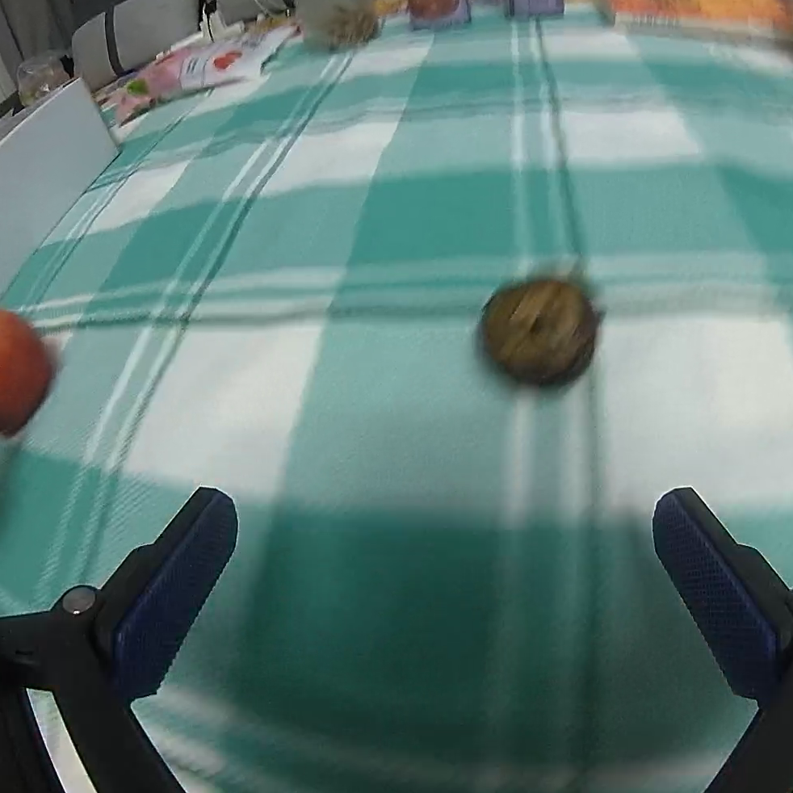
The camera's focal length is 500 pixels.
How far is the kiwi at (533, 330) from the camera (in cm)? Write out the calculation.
Actual size ≈ 3.7 cm
Edges: (478, 330), (597, 330)
Size in pixels = 597 − 478 = 119 px
Distance from the camera = focal length × actual size / size in pixels = 500 × 3.7 / 119 = 15.5 cm
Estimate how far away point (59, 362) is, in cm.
21.3
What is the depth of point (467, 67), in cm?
34.3
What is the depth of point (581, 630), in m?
0.109
